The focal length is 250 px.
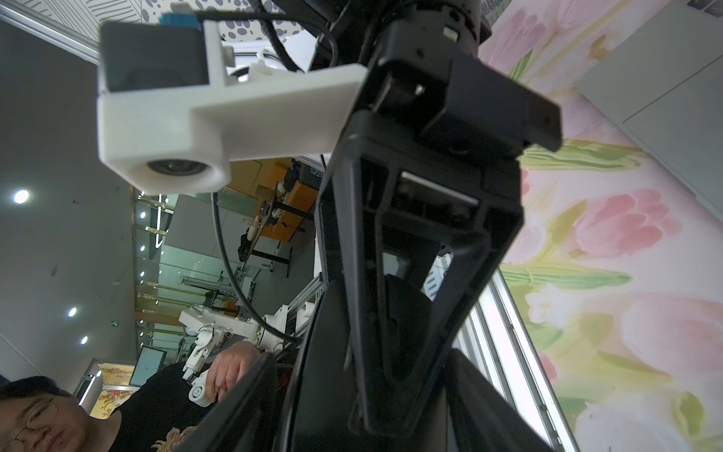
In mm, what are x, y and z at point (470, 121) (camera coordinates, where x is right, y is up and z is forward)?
(32, 27, 73)

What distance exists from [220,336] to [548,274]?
87.2 centimetres

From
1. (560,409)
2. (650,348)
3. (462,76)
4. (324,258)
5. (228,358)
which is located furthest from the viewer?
(228,358)

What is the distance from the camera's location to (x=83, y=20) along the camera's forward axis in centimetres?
51.1

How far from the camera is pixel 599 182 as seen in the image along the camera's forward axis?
0.892ft

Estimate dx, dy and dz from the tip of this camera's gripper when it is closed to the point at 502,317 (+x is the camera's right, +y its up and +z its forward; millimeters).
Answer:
(181, -63, 223)

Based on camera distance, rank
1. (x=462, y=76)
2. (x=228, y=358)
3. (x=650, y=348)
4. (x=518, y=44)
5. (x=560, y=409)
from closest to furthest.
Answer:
(x=462, y=76) < (x=650, y=348) < (x=560, y=409) < (x=518, y=44) < (x=228, y=358)

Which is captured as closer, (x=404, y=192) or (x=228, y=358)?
(x=404, y=192)

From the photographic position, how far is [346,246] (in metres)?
0.084

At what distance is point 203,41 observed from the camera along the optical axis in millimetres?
84

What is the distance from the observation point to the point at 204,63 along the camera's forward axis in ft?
0.271

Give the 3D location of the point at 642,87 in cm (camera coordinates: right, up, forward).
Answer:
(29.1, 12.7, 25.7)

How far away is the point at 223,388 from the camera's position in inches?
26.11

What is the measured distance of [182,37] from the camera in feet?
0.267

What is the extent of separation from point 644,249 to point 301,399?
314 millimetres

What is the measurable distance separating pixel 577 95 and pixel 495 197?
35.5 cm

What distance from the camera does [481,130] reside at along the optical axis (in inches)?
2.95

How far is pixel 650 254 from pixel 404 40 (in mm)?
300

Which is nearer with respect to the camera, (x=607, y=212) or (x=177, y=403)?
(x=607, y=212)

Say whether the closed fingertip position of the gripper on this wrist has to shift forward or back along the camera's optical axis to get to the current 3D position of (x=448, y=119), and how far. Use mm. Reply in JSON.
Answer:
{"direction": "back", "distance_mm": 22}

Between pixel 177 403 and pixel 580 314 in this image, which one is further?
pixel 177 403

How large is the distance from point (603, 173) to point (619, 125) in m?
0.048

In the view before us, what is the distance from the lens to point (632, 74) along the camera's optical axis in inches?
10.54

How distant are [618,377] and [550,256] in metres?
0.115

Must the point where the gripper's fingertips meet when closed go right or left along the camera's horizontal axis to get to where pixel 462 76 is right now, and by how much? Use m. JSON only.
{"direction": "right", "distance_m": 0.029}

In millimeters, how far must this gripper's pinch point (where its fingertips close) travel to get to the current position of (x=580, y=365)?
270

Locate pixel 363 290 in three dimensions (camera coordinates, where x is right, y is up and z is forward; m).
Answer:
(0.002, -0.020, 0.080)
